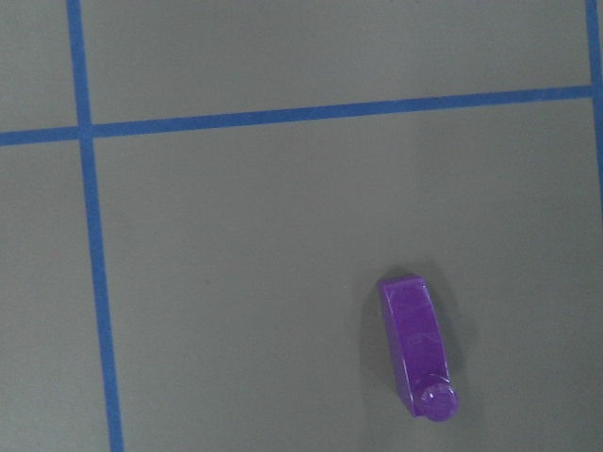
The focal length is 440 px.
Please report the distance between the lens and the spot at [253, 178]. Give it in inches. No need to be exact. 13 inches from the camera.
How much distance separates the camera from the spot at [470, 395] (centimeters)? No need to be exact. 35 centimeters or so.
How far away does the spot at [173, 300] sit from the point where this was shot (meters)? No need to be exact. Roughly 0.33 meters from the viewpoint.
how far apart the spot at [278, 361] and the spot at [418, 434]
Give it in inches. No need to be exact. approx 5 inches
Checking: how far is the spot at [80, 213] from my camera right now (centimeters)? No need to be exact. Roughly 32 centimeters.
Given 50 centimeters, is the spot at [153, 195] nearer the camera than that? Yes
